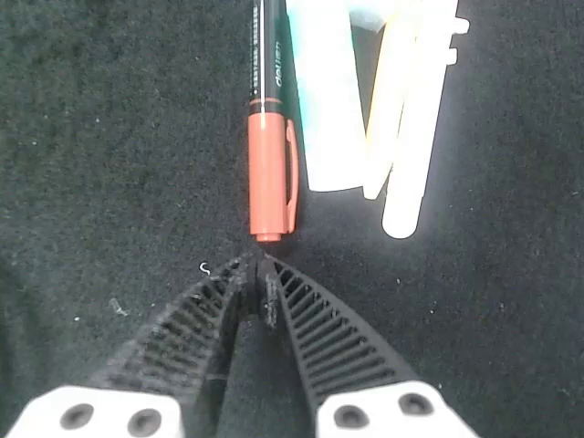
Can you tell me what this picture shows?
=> A gripper with ribbed dark fingers points at a marker with a reddish-orange cap, beside a few pale, brightly lit items on a dark, fabric-like surface.
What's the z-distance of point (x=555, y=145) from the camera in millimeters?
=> 151
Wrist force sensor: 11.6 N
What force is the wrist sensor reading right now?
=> The wrist force sensor reads 11.6 N.
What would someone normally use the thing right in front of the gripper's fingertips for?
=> It is normally used for writing or drawing.
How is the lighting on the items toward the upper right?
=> Very bright and overexposed.
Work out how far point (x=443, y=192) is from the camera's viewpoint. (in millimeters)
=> 146
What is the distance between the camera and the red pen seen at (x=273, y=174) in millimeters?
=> 131
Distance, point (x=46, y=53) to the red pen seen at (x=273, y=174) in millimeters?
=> 86
